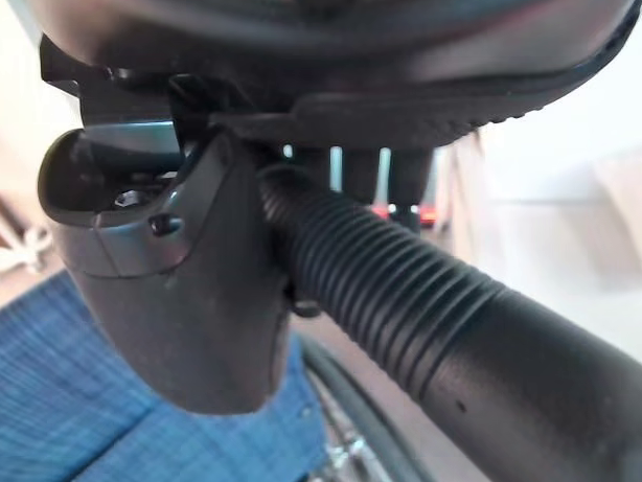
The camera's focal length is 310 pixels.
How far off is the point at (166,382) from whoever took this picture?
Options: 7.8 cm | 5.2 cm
7.8 cm
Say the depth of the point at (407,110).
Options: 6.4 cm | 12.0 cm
6.4 cm
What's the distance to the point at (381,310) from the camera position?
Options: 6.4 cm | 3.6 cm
6.4 cm
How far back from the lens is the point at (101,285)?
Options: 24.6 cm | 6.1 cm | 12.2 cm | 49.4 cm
6.1 cm
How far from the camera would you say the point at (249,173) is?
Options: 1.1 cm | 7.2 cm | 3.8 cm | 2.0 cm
7.2 cm
